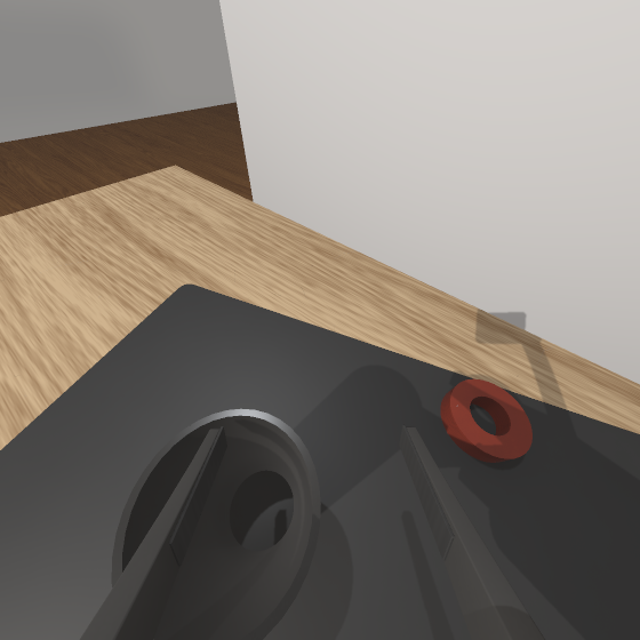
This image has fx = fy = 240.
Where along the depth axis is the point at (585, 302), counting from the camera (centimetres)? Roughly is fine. 40 cm
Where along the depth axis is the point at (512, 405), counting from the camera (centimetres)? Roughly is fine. 21 cm
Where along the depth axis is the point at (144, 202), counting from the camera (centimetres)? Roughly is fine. 42 cm
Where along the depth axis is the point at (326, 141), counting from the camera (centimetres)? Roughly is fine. 50 cm
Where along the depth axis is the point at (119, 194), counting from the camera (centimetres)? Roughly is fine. 43 cm
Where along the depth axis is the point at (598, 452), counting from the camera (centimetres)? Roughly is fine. 20 cm
